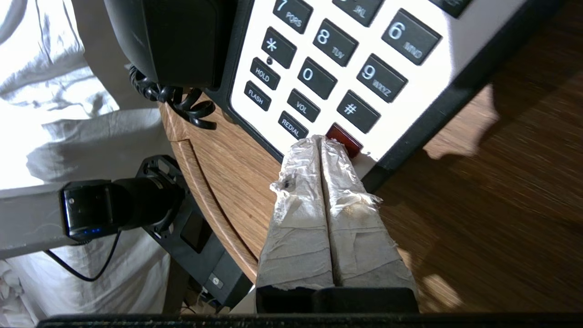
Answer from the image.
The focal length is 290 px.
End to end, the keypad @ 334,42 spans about 1.5 cm.
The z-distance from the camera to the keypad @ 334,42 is 9.9 cm.
